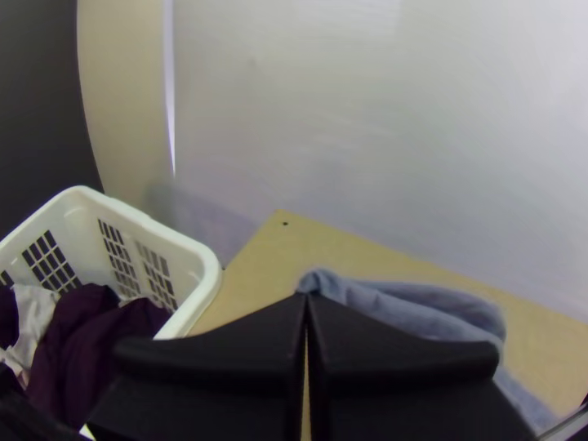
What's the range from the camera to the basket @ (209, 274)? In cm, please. 29.6cm.
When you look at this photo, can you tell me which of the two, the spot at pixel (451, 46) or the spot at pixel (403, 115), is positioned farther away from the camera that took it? The spot at pixel (403, 115).
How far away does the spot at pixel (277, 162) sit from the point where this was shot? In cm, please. 52.7cm.
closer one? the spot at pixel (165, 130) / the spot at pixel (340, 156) The spot at pixel (340, 156).
